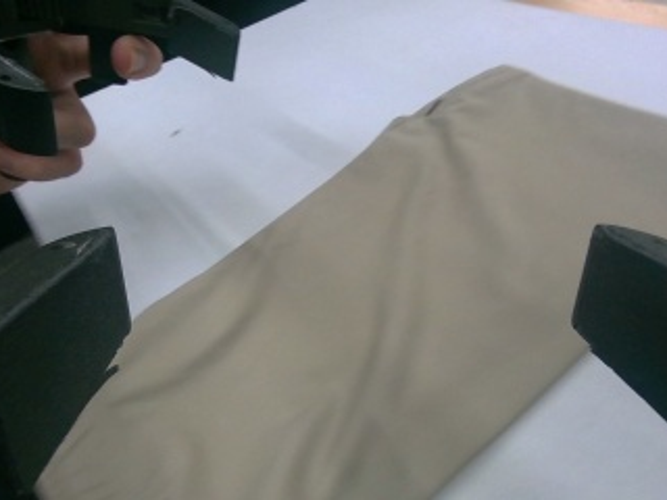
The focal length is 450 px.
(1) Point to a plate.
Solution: I can't find the plate in this picture.
